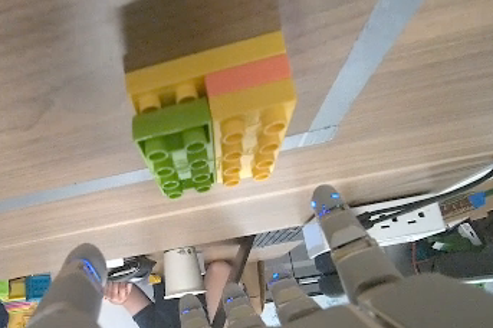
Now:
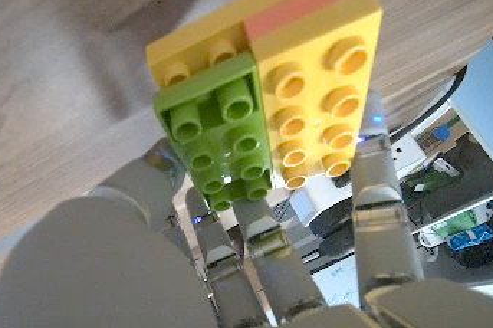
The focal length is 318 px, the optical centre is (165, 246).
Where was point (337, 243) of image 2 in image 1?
[334, 284]
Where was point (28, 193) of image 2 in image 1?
[56, 165]
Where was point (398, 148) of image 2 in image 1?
[422, 214]
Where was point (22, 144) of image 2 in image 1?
[62, 126]
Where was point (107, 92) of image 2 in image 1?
hidden
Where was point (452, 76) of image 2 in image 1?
out of view
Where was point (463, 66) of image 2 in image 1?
out of view
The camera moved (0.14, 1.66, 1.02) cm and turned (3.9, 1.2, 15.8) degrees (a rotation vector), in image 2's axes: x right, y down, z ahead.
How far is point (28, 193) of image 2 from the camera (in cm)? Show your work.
Same point in image 1: (56, 165)
Lens distortion: small, but non-square pixels can throw off triangulation
Depth by eye: about 18.6 cm
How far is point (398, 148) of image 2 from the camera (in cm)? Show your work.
Same point in image 1: (422, 214)
Lens distortion: small, but non-square pixels can throw off triangulation
Depth by eye: about 38.3 cm
